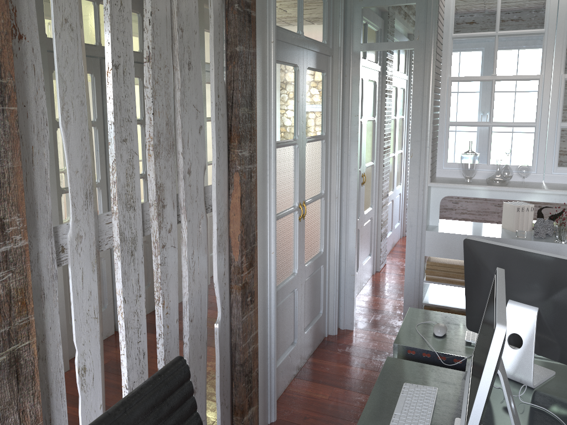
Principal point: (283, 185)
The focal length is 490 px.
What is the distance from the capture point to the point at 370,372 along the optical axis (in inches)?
128

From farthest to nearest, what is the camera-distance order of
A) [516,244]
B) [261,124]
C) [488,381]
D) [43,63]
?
[516,244]
[43,63]
[261,124]
[488,381]

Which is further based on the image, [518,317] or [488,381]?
[518,317]

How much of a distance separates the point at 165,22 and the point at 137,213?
2.22 ft

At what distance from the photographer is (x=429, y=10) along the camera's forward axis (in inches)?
129

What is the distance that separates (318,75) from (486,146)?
4.52ft

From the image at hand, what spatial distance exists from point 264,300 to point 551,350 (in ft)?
4.34

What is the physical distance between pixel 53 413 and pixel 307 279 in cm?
210

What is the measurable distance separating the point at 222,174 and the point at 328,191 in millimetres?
1529

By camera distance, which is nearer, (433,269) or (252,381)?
(252,381)

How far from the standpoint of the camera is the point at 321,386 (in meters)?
3.08

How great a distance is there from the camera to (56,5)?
1.31 m

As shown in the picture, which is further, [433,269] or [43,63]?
[433,269]

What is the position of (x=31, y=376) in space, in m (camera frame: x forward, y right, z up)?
(1.26, -0.65, -0.49)

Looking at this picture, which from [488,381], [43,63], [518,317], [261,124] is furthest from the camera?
[43,63]

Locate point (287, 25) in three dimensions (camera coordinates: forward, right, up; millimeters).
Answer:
(2761, 23, 901)

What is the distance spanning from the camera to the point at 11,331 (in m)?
1.20

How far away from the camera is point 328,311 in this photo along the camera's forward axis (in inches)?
147

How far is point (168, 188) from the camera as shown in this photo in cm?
181

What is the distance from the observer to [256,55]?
2.30 metres

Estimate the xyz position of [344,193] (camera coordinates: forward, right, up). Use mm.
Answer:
(3701, 462, -67)

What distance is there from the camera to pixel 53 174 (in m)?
3.05

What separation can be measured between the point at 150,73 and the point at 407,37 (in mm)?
2281
